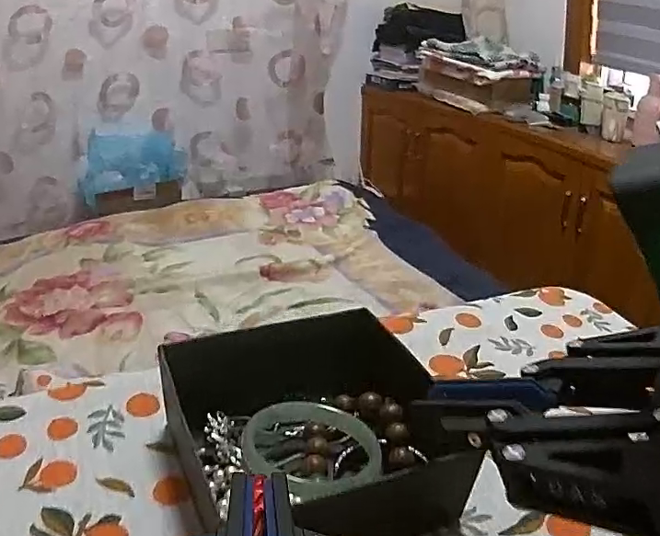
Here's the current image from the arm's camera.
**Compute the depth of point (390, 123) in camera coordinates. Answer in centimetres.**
~222.7 centimetres

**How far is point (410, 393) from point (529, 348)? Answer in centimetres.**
~16.5 centimetres

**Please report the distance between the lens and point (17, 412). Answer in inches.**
~12.2 inches

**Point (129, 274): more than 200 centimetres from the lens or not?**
no

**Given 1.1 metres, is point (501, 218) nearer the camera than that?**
no

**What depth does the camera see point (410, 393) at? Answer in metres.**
~0.303 metres

